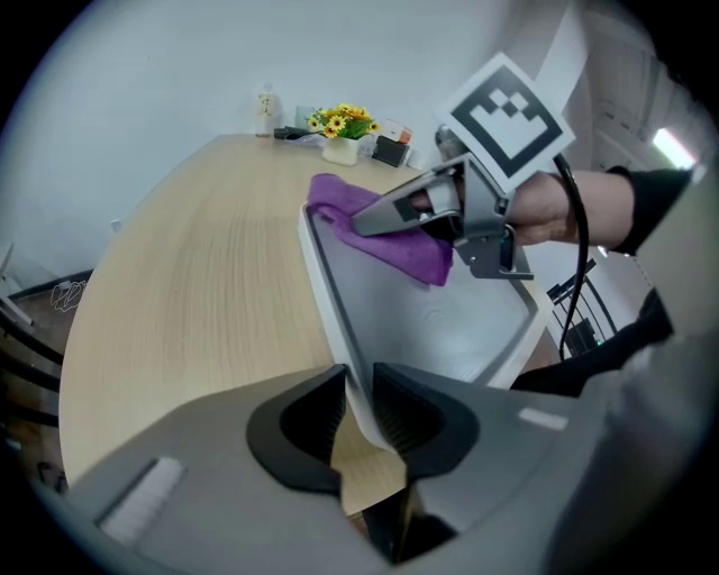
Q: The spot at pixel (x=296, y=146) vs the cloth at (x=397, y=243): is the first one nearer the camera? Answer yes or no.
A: no
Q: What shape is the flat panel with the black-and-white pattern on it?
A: The patterned panel is square.
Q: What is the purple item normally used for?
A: Wiping or cleaning surfaces
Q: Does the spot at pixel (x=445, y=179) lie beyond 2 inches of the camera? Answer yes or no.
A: yes
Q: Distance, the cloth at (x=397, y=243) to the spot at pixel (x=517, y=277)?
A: About 4.7 inches apart.
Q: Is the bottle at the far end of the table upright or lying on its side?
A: The bottle is standing upright.
